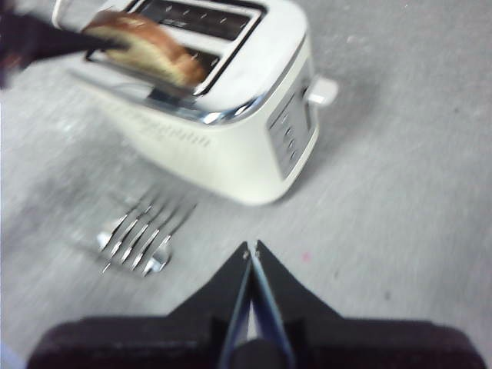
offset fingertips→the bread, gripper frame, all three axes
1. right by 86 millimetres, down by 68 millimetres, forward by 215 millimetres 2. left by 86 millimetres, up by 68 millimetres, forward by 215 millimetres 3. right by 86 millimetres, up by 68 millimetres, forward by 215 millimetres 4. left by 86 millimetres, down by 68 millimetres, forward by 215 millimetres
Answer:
2
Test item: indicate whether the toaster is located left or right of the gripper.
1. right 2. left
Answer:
2
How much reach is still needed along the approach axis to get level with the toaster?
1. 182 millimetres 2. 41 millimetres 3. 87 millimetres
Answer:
1
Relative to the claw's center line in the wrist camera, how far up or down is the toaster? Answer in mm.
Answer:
Up by 5 millimetres.
